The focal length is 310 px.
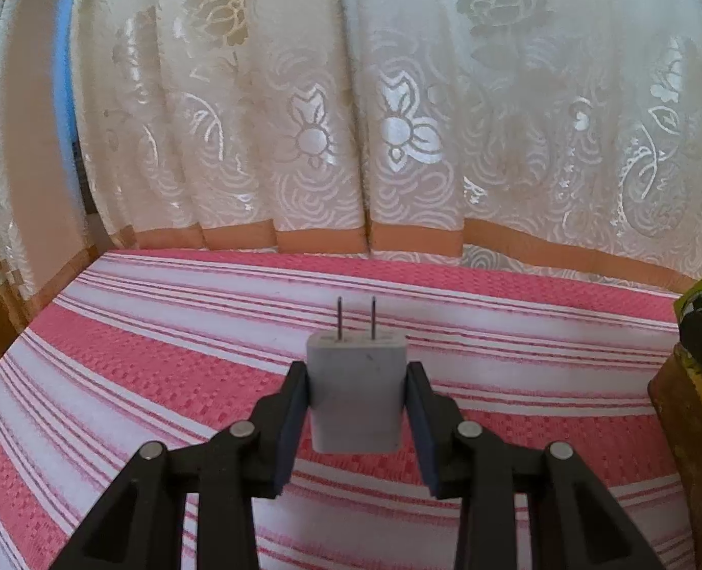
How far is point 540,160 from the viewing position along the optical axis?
225 millimetres

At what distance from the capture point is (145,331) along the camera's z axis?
0.229 meters

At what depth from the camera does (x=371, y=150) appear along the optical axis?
0.786ft

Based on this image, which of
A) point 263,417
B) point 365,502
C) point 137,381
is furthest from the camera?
point 137,381

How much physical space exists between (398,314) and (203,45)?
1.008 feet

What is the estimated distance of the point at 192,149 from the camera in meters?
0.268

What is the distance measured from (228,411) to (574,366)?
9.50 inches

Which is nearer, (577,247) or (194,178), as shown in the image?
(577,247)

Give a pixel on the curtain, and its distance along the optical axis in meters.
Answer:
(365, 96), 0.211 meters

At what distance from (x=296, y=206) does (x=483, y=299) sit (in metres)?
0.191

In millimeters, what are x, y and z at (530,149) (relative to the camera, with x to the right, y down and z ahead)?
(158, -121, 225)

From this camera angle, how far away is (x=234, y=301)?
0.857 feet

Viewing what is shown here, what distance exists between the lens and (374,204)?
0.892ft

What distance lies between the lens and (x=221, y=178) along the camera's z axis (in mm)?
287

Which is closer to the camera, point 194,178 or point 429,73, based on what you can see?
point 429,73

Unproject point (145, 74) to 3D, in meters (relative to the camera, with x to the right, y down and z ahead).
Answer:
(-0.213, -0.218, 0.214)

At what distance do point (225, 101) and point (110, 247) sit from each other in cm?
31.0

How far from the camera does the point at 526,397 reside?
0.551 feet
